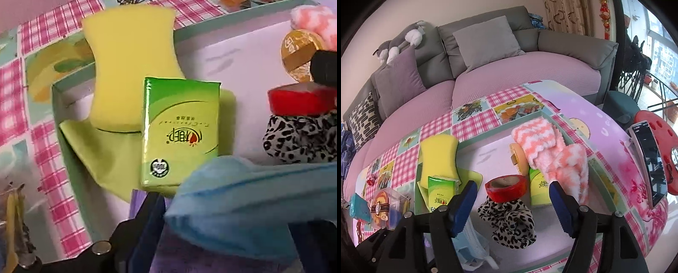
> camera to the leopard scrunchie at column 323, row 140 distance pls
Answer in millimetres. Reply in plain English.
145 mm.
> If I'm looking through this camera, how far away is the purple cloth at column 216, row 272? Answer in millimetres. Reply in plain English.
Depth: 134 mm.
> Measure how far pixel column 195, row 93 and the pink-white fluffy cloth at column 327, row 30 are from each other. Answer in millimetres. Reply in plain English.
Just about 126 mm.
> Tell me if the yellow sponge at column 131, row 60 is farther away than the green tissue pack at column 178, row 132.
yes
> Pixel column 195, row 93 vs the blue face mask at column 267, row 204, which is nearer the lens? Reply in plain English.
The blue face mask at column 267, row 204 is nearer.
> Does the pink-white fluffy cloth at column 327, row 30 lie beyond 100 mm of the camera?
yes
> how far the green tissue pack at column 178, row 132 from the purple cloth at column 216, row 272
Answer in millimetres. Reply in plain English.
Close to 85 mm.
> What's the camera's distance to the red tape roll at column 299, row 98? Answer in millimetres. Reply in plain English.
That's 155 mm.
